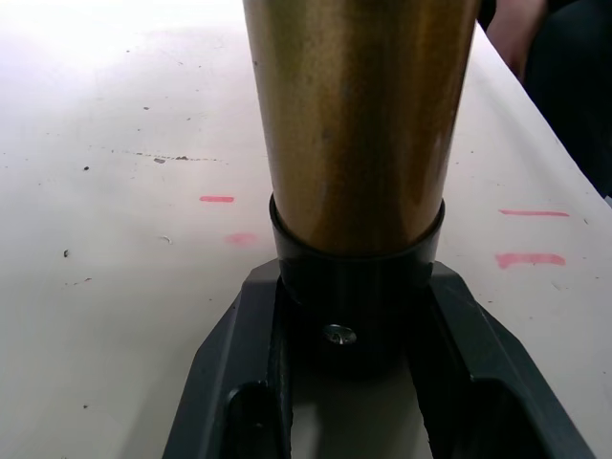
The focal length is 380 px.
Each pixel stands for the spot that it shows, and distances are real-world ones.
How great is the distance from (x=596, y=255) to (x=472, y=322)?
0.081m

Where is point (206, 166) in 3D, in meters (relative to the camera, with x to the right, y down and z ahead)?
(-0.037, -0.023, 0.142)

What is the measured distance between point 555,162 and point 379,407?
5.07 inches

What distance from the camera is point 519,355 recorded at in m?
0.061

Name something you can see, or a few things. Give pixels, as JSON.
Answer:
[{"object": "gold cylinder", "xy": [358, 123]}]

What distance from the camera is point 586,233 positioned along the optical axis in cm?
12.3

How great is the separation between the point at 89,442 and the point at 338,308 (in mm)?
61

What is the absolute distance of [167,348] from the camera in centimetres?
9.2

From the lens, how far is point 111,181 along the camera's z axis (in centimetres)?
13.7

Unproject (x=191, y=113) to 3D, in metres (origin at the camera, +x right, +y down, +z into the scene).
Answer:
(-0.050, -0.050, 0.167)

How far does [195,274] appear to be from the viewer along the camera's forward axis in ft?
0.355

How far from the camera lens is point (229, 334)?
0.064m

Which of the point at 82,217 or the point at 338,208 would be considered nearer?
the point at 338,208

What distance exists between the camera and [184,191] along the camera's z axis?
0.133m

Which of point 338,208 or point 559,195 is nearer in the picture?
point 338,208

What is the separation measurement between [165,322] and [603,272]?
12.7 cm

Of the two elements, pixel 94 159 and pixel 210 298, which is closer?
pixel 210 298

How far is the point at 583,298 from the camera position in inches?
4.13
